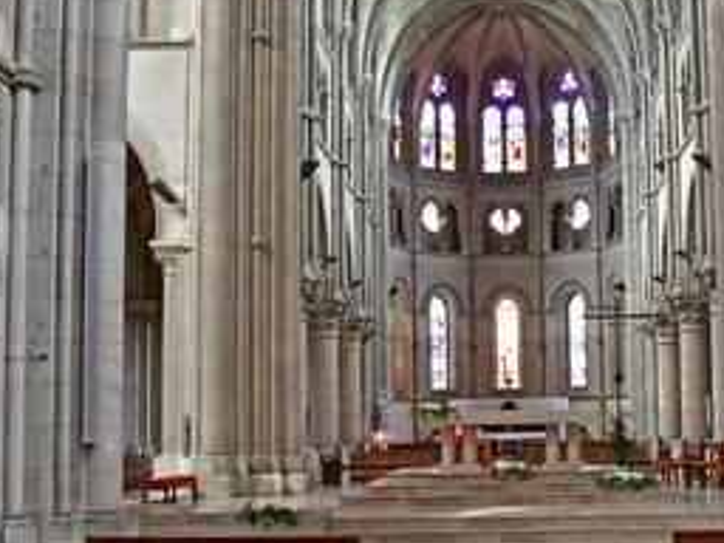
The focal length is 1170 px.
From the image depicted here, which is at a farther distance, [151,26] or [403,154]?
[403,154]

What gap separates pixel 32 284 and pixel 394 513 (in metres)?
6.57

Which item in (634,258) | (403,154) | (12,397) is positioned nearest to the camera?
(12,397)

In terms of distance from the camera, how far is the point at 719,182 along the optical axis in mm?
25334

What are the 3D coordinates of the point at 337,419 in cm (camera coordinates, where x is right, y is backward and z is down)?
(-76, -3887, 492)

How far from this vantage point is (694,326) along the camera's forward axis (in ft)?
118

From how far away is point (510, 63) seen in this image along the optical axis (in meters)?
58.0

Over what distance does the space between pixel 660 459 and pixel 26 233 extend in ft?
57.1

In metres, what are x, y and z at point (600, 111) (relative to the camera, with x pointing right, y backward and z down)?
(11.58, -56.06, -7.75)

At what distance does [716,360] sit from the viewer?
2653 centimetres

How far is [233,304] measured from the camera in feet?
79.8

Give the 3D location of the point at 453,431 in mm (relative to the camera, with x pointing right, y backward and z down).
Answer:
(2008, -25309, 3483)

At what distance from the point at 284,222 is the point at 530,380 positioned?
109 ft

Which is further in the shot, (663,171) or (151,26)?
(663,171)

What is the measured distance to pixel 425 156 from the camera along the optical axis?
57.9m

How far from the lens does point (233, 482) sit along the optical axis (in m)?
23.3

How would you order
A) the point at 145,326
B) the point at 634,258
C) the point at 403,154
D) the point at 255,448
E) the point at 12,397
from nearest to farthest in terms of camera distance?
the point at 12,397 → the point at 255,448 → the point at 145,326 → the point at 634,258 → the point at 403,154

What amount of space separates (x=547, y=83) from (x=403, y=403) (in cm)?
1757

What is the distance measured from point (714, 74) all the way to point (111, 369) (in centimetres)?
1722

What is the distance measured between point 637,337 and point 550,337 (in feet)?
31.5

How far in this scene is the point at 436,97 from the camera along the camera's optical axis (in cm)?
5805

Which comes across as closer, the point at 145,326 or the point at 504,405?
the point at 145,326

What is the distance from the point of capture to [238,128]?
25.2m
